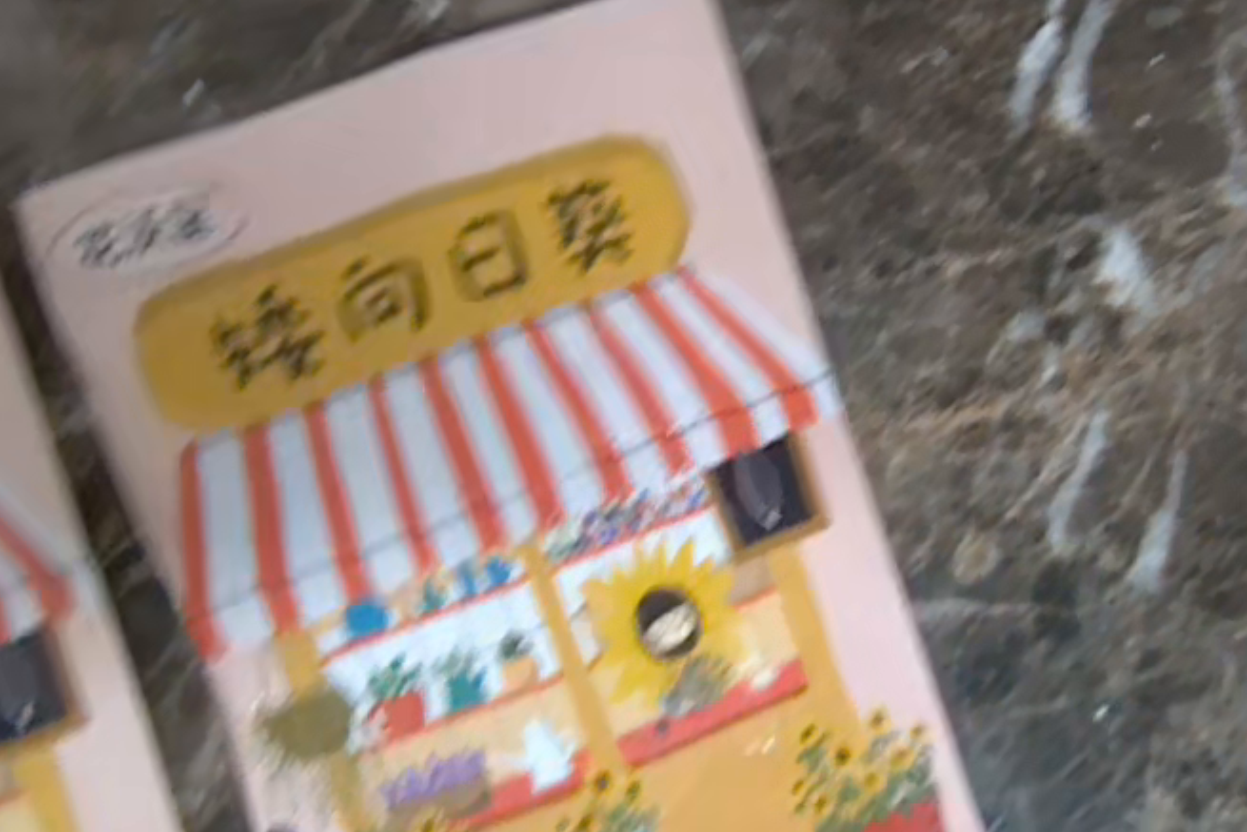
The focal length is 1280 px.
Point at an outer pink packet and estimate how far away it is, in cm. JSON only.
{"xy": [431, 313], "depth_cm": 20.1}
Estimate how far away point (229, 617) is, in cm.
19.3
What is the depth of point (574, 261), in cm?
20.5
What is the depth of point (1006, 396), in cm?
21.6
